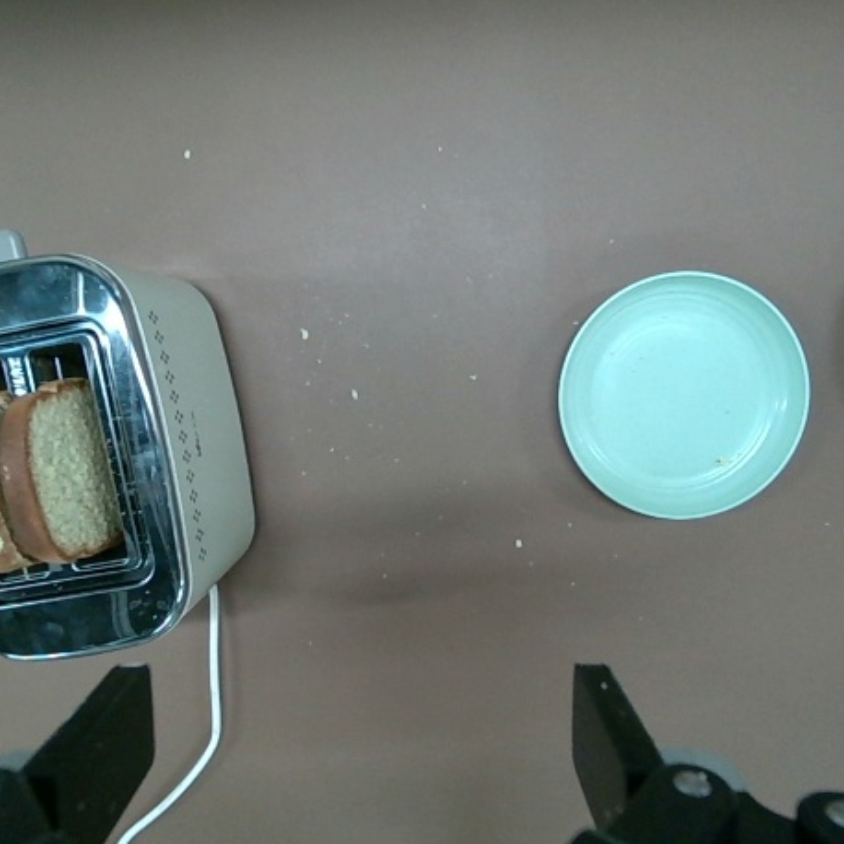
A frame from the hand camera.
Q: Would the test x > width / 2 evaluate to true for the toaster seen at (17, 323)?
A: no
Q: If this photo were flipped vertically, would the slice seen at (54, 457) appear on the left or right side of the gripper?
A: left
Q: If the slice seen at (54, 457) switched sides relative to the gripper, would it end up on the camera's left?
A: no
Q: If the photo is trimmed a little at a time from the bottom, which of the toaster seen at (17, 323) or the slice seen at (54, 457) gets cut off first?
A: the slice
